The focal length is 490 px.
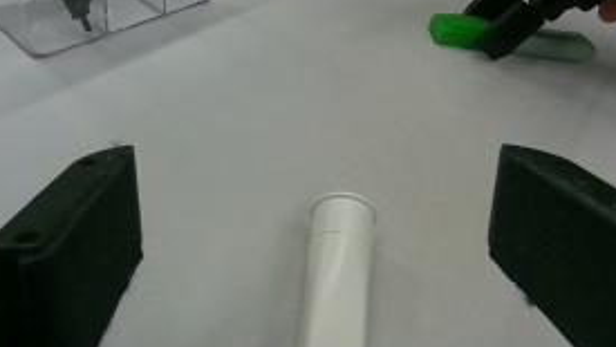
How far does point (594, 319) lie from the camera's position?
8.0 cm

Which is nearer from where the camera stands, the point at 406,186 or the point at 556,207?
the point at 556,207

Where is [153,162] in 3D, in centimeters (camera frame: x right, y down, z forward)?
(-6.9, -0.5, 21.1)

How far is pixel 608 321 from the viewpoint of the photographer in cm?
7.7

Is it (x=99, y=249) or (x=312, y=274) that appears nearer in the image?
(x=99, y=249)

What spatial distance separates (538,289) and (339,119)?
0.582 feet

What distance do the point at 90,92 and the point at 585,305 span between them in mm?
223

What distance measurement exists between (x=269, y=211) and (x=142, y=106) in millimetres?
86

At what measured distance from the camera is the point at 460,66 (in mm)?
328

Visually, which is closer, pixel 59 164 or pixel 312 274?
pixel 312 274

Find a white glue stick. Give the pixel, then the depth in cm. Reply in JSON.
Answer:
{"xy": [332, 307], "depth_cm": 15.9}

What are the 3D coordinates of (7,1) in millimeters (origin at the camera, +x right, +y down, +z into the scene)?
(-149, -86, 225)

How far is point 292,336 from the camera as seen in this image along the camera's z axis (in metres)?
0.173

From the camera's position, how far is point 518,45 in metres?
0.323

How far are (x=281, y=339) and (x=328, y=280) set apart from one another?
2.7 centimetres

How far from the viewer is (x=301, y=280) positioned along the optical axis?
0.189 meters

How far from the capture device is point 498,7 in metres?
0.347

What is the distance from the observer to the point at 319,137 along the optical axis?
24.7cm
